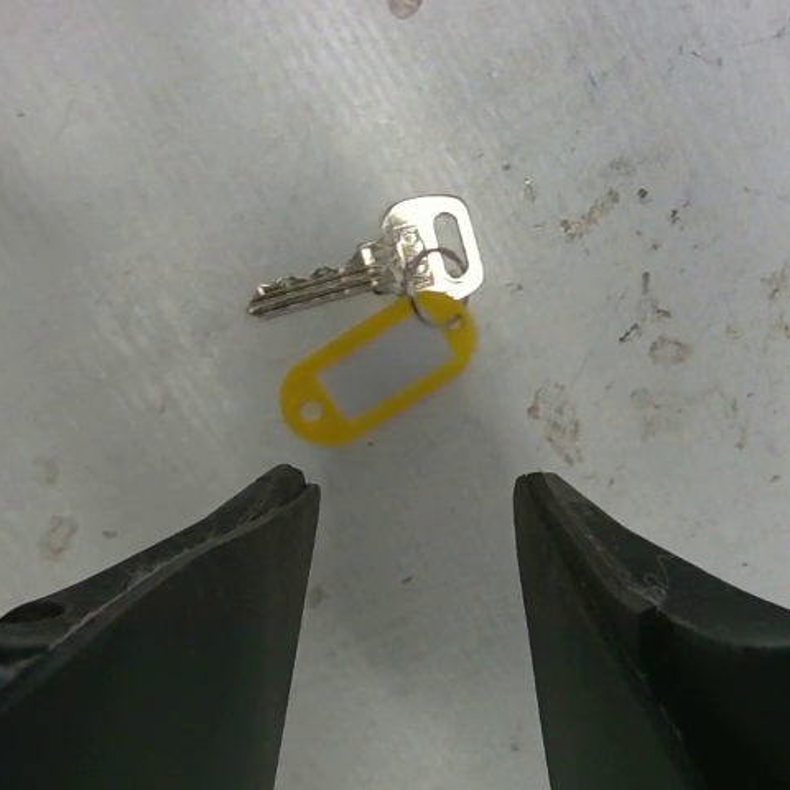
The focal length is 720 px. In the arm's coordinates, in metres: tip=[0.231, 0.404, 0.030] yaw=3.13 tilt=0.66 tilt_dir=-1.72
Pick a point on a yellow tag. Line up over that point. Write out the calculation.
Yellow tag: at (316, 420)
Spot straight below the gripper: (402, 446)
Offset right in the image ≈ -0.020 m
Offset up in the image ≈ 0.007 m
Image right, in the arm's axes = (cos(yaw), sin(yaw)) = (cos(3.13), sin(3.13)) = (-1.000, 0.012)
Image up, in the arm's axes = (-sin(yaw), cos(yaw)) = (-0.012, -1.000)
Move = offset right · image right + offset up · image up = -0.020 · (-1.000, 0.012) + 0.007 · (-0.012, -1.000) = (0.020, -0.007) m
Target = tip + move = (0.231, 0.404) + (0.020, -0.007) = (0.251, 0.397) m
Distance to move = √(0.020² + (-0.007)²) = 0.021 m
Lined up before the move (within 0.02 m)? 0.021 ≥ 0.02, so no
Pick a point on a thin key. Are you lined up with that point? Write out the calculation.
Thin key: at (376, 272)
Spot straight below the gripper: (402, 446)
Offset right in the image ≈ -0.005 m
Offset up in the image ≈ 0.042 m
Image right, in the arm's axes = (cos(yaw), sin(yaw)) = (cos(3.13), sin(3.13)) = (-1.000, 0.012)
Image up, in the arm's axes = (-sin(yaw), cos(yaw)) = (-0.012, -1.000)
Move = offset right · image right + offset up · image up = -0.005 · (-1.000, 0.012) + 0.042 · (-0.012, -1.000) = (0.004, -0.042) m
Target = tip + move = (0.231, 0.404) + (0.004, -0.042) = (0.235, 0.362) m
Distance to move = √(0.004² + (-0.042)²) = 0.042 m
Lined up (within 0.02 m)? 0.042 ≥ 0.02, so no
